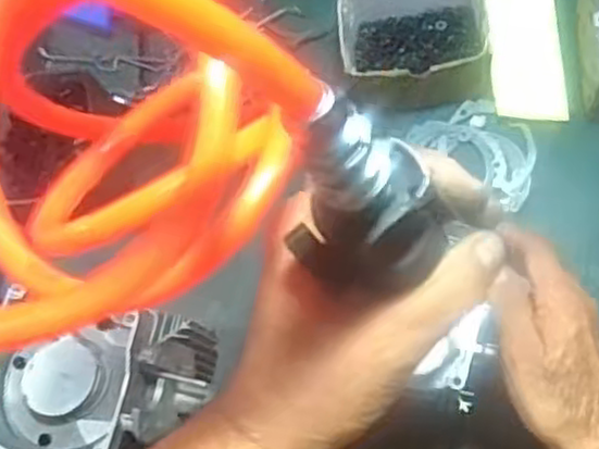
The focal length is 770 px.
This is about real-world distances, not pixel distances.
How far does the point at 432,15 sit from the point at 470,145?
0.150 meters

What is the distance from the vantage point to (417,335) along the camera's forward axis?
0.957 feet

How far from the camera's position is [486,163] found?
2.492 ft

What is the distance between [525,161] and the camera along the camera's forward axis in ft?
2.477

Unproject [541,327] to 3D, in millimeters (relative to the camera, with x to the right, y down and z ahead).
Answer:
(149, 63, 459)

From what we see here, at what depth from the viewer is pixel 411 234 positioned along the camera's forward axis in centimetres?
26.8

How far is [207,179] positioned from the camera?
0.699 ft

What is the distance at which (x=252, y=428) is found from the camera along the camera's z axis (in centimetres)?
30.6

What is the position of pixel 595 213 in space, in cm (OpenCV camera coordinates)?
(29.5, -1.0, 72.9)

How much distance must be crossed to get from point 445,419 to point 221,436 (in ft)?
1.431

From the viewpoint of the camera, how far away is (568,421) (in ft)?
1.431

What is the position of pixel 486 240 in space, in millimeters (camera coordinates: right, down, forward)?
(76, 7, 303)

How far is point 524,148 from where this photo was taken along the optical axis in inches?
29.88

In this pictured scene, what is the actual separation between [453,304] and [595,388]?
0.200m

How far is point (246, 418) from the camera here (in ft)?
1.005
